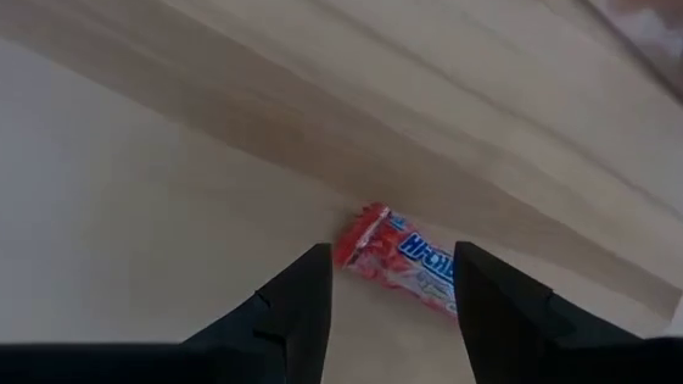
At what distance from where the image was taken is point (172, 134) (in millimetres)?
114

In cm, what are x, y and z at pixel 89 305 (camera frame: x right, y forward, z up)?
(-7.2, 11.4, -3.2)

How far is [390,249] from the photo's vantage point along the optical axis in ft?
0.406

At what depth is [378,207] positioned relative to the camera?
12.6 cm

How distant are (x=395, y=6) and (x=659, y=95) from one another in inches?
4.40

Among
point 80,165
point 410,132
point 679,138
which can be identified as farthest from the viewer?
point 679,138

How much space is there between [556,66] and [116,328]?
168mm

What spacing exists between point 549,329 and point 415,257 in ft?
0.214

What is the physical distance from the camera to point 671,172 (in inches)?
6.16

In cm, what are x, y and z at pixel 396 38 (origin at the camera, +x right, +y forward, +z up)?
(1.7, 12.6, 4.9)

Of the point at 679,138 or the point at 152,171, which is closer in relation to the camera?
the point at 152,171

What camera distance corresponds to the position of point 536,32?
13.6 cm

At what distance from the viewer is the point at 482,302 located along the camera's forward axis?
83mm

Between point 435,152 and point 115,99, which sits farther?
point 435,152

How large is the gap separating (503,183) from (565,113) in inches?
1.38

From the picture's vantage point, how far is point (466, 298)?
0.298 feet

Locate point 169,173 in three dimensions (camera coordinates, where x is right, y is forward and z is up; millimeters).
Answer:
(-50, 115, 5)

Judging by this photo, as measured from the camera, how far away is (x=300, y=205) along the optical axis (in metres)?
0.124

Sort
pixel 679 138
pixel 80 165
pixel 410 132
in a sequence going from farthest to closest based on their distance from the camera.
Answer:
pixel 679 138, pixel 410 132, pixel 80 165

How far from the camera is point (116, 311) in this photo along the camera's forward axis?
0.116 meters

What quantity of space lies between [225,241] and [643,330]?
171 mm

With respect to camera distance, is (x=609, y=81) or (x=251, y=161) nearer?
(x=251, y=161)

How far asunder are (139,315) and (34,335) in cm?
2.8
